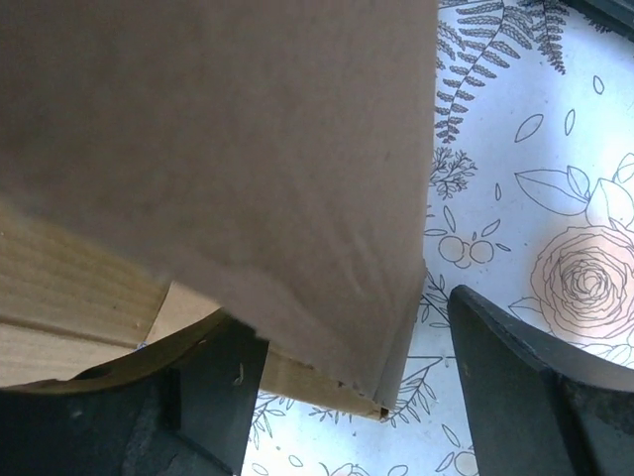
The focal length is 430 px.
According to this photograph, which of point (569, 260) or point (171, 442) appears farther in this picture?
point (569, 260)

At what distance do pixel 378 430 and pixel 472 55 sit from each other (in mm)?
141

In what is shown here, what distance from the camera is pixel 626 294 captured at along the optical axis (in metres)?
0.132

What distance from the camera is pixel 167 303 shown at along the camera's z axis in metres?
0.173

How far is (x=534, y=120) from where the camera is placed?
141 millimetres

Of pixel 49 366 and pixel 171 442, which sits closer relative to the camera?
pixel 171 442

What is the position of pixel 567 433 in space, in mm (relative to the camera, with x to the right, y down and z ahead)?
(38, 30, 61)

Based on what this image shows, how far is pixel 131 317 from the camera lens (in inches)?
6.32

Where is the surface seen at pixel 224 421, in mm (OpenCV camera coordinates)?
(-22, 44, 104)

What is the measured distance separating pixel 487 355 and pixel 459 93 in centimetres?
9.4

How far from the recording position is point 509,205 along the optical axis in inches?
5.65

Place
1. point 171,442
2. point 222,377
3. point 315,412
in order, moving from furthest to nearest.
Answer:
point 315,412
point 222,377
point 171,442

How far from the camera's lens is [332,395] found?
157mm

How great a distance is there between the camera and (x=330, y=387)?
0.156m

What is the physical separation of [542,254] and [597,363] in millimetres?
72

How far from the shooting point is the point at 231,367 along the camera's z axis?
0.110m

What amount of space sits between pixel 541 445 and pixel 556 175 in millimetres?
99

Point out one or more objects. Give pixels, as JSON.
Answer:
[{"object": "paper box", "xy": [235, 149]}]
